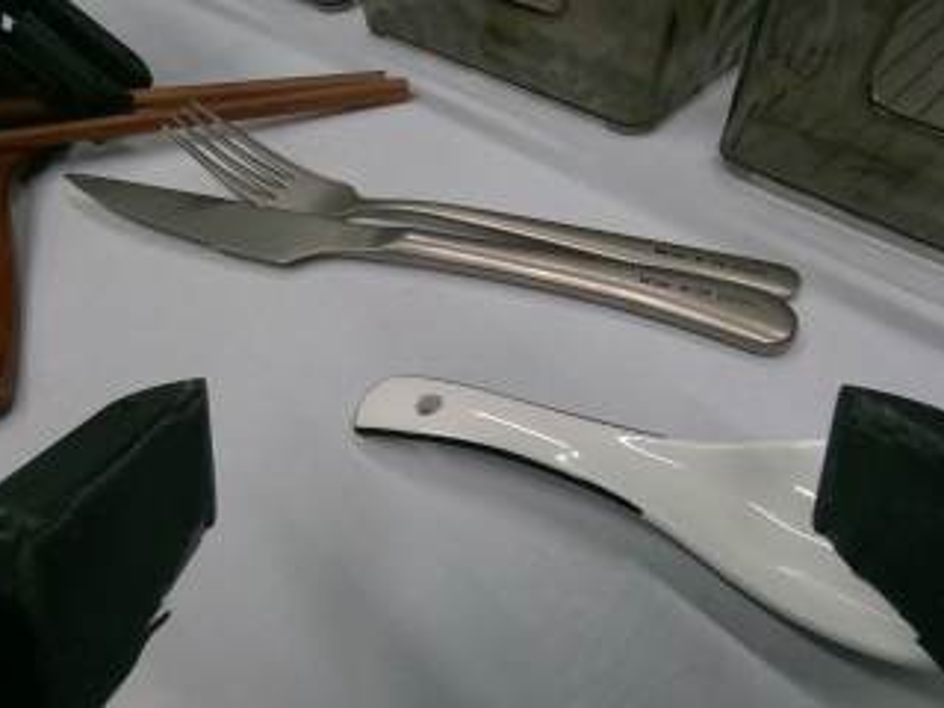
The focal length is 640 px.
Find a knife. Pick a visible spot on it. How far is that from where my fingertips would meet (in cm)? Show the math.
Where the fingertips would meet: at (498, 391), depth: about 11.2 cm
Knife: at (724, 311), depth: about 16.1 cm
Forward = object depth - fingertip depth = 16.1 - 11.2 = 4.9 cm
Right of the fingertips: about 6.1 cm
Down from the fingertips: about -1.7 cm
Distance = sqrt(forward^2 + right^2 + down^2) = sqrt(4.9^2 + 6.1^2 + (-1.7)^2) = 8.0 cm
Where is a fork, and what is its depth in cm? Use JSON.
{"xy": [266, 181], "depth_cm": 21.3}
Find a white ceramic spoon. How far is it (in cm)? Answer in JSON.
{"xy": [724, 494], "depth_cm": 13.1}
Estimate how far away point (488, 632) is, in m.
0.119
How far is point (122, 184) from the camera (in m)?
0.215
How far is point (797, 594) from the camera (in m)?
0.115
